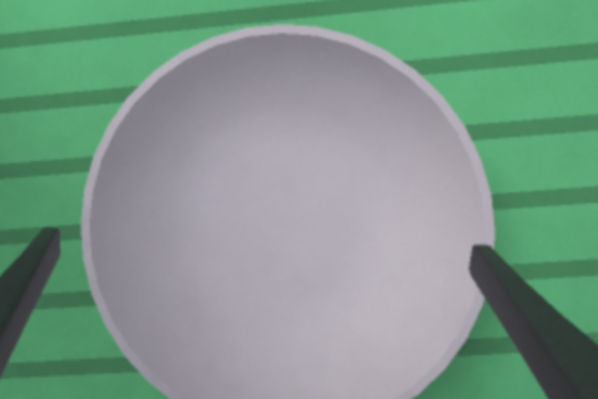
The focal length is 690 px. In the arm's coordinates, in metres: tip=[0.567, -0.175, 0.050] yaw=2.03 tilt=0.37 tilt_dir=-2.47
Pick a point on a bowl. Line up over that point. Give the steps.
Bowl: pixel (286, 231)
Where the gripper would land: (270, 215)
Gap right in the picture ≈ 0.006 m
Gap up in the picture ≈ -0.006 m
Picture right, in the arm's axes = (cos(yaw), sin(yaw)) = (cos(2.03), sin(2.03)) = (-0.443, 0.896)
Picture up, in the arm's axes = (-sin(yaw), cos(yaw)) = (-0.896, -0.443)
Move = gap right × picture right + gap up × picture up = 0.006 × (-0.443, 0.896) + (-0.006) × (-0.896, -0.443) = (0.003, 0.008) m
Goal = tip + move = (0.567, -0.175) + (0.003, 0.008) = (0.570, -0.167) m
Distance to move = √(0.003² + 0.008²) = 0.009 m
Already lined up (within 0.02 m)? 0.009 < 0.02, so yes
